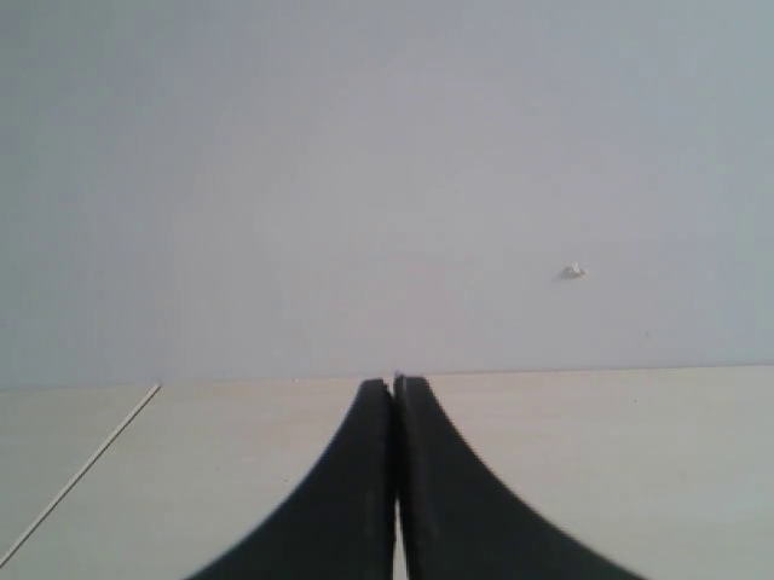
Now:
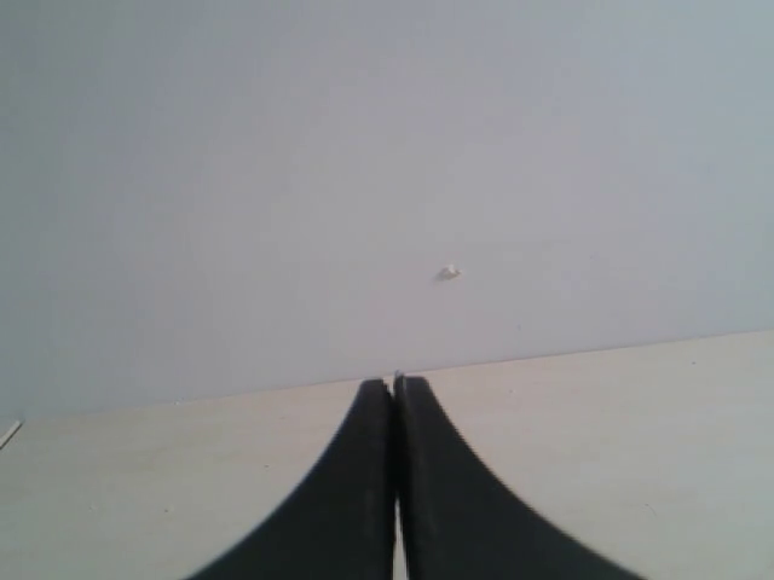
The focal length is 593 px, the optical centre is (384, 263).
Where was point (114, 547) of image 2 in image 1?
[234, 510]
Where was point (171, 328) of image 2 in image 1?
[291, 309]
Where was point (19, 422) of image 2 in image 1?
[154, 385]
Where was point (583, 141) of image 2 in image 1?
[732, 139]
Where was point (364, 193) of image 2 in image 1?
[486, 187]
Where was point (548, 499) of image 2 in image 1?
[670, 520]
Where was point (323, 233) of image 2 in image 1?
[441, 226]
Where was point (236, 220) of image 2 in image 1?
[358, 209]
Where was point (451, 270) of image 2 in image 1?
[575, 269]
